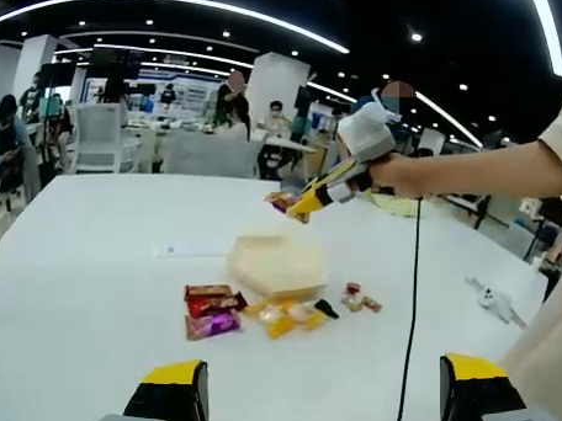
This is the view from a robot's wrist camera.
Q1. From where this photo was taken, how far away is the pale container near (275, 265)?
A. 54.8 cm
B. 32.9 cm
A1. A

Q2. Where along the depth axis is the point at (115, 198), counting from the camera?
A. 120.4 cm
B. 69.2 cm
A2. B

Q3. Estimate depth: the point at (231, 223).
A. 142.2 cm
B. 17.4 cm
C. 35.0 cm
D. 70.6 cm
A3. D

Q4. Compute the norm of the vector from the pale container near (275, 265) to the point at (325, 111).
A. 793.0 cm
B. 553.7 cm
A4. B

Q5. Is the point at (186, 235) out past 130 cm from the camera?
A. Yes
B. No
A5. B

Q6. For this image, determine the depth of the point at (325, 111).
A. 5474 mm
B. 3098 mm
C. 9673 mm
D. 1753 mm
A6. A

